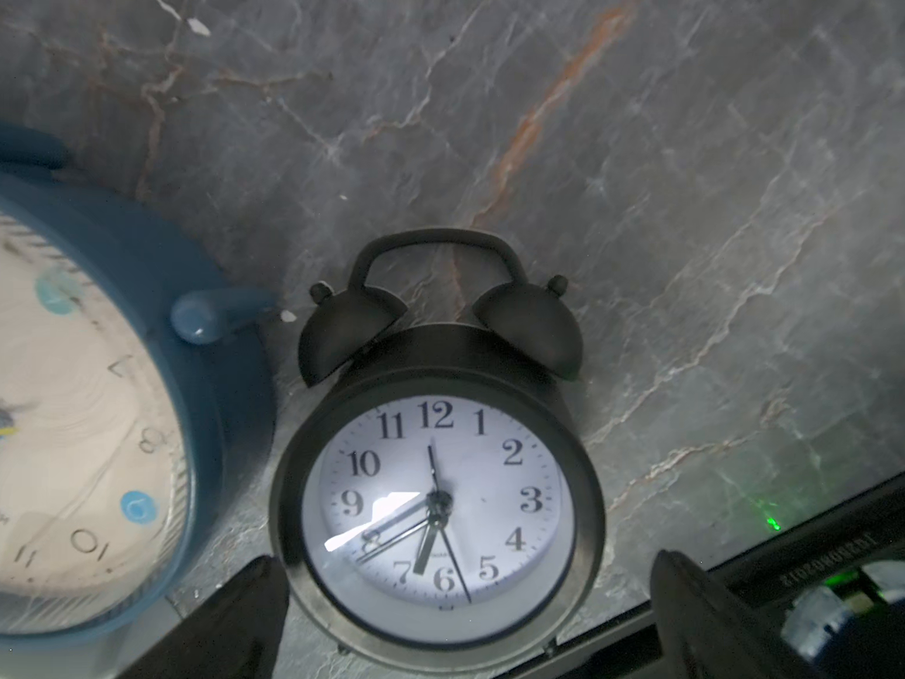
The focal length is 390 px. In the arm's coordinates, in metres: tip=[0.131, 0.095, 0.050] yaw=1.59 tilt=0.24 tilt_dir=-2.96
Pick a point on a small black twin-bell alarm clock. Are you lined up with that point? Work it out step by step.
Small black twin-bell alarm clock: pixel (435, 497)
Going straight down, the gripper lands at: (473, 539)
Error right in the image ~ -0.010 m
Error up in the image ~ 0.012 m
Image right, in the arm's axes = (cos(yaw), sin(yaw)) = (cos(1.59), sin(1.59)) = (-0.019, 1.000)
Image up, in the arm's axes = (-sin(yaw), cos(yaw)) = (-1.000, -0.019)
Move = error right * image right + error up * image up = -0.010 * (-0.019, 1.000) + 0.012 * (-1.000, -0.019) = (-0.012, -0.010) m
Target = tip + move = (0.131, 0.095) + (-0.012, -0.010) = (0.119, 0.085) m
Length of the move = sqrt((-0.012)**2 + (-0.010)**2) = 0.016 m
Lined up (within 0.02 m)? 0.016 < 0.02, so yes
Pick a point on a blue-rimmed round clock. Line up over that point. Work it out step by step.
Blue-rimmed round clock: pixel (41, 413)
Going straight down, the gripper lands at: (473, 539)
Error right in the image ~ -0.116 m
Error up in the image ~ 0.031 m
Image right, in the arm's axes = (cos(yaw), sin(yaw)) = (cos(1.59), sin(1.59)) = (-0.019, 1.000)
Image up, in the arm's axes = (-sin(yaw), cos(yaw)) = (-1.000, -0.019)
Move = error right * image right + error up * image up = -0.116 * (-0.019, 1.000) + 0.031 * (-1.000, -0.019) = (-0.029, -0.117) m
Target = tip + move = (0.131, 0.095) + (-0.029, -0.117) = (0.102, -0.022) m
Length of the move = sqrt((-0.029)**2 + (-0.117)**2) = 0.121 m
Already lined up (within 0.02 m)? 0.121 >= 0.02, so no
